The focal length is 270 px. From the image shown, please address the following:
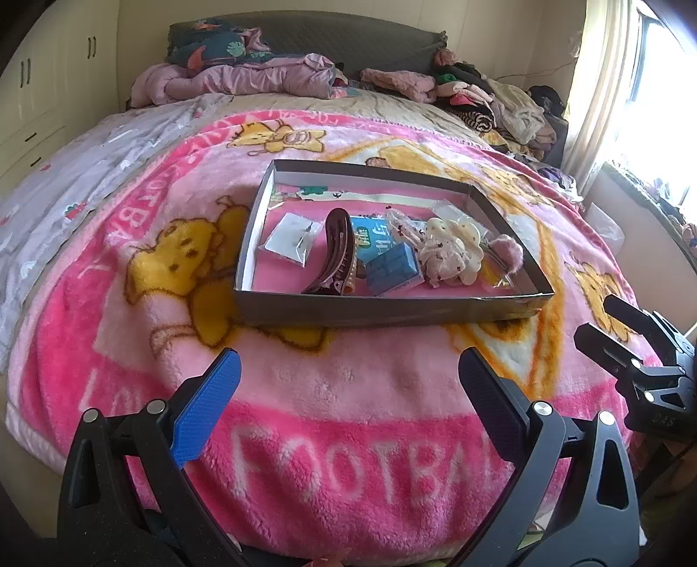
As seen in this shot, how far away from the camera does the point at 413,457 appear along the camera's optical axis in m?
0.15

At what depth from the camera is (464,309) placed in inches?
8.34

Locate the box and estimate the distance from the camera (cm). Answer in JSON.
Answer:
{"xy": [384, 308], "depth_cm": 19.1}

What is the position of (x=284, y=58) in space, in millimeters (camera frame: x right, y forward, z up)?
(-304, 942, 1054)

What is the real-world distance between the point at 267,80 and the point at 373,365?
134.3 centimetres

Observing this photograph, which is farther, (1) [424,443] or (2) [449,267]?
(2) [449,267]

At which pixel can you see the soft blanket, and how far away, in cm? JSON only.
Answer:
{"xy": [349, 436], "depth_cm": 15.8}

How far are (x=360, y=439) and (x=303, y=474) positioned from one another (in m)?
0.05

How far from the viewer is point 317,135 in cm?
52.3

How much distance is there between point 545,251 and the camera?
343mm

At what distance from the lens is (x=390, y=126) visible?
686mm

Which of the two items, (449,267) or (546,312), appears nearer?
(449,267)

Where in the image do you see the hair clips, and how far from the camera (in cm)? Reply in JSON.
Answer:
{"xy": [333, 253], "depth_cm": 23.0}

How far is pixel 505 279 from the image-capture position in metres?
0.26

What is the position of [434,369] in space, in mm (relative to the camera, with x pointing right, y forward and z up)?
(69, 199, -72)

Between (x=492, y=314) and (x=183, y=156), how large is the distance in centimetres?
53.3

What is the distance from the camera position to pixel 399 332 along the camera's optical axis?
21.6 centimetres

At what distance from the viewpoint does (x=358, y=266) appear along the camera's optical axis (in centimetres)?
25.3

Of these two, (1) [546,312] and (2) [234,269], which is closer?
(2) [234,269]

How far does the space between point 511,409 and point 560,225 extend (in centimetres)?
58.1
